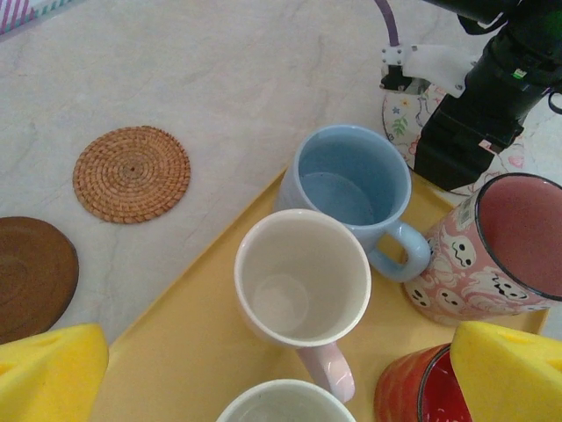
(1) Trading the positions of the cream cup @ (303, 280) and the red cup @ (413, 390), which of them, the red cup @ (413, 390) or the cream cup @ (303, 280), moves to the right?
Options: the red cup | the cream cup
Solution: the cream cup
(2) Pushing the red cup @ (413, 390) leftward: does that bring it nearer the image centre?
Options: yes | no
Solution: yes
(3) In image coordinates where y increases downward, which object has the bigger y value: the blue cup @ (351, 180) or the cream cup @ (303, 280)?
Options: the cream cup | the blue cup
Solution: the cream cup
